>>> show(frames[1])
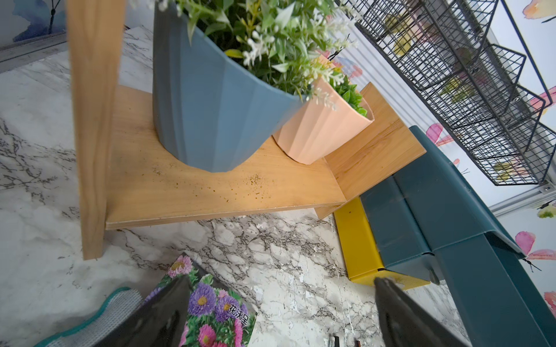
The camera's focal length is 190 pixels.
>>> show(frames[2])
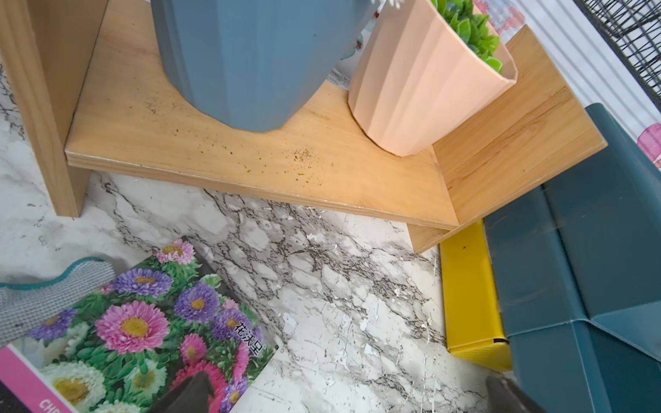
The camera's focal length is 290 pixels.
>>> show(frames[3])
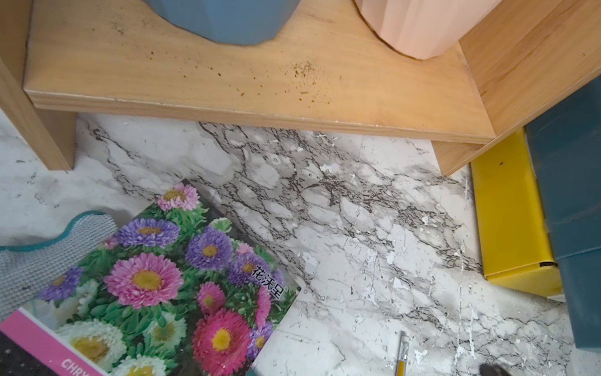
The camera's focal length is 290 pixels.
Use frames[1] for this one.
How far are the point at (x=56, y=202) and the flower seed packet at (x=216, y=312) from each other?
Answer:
0.184 m
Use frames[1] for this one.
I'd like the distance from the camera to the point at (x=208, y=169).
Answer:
0.208 m
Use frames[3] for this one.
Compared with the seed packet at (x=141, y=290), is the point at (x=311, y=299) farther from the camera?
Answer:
yep
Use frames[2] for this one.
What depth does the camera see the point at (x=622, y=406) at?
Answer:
0.285 m
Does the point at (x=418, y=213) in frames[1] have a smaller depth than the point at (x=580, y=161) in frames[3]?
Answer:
nope
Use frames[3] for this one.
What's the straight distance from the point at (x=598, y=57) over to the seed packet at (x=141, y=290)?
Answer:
0.346 m
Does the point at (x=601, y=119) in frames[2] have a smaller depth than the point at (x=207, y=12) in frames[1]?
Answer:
nope
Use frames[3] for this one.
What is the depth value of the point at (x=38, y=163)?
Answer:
0.211 m
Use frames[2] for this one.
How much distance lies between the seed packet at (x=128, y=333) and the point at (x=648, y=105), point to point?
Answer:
0.661 m
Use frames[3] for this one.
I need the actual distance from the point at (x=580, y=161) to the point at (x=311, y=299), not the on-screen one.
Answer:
0.255 m
